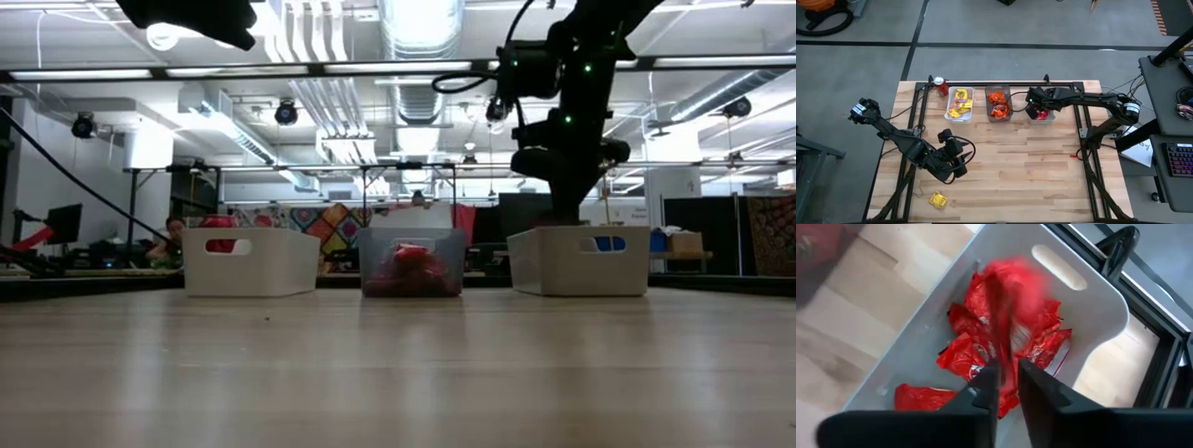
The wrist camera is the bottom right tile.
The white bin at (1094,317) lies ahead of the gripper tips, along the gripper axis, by 8.5 cm.
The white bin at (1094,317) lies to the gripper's right.
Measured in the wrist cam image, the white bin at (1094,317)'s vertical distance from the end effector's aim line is 0.5 cm up.
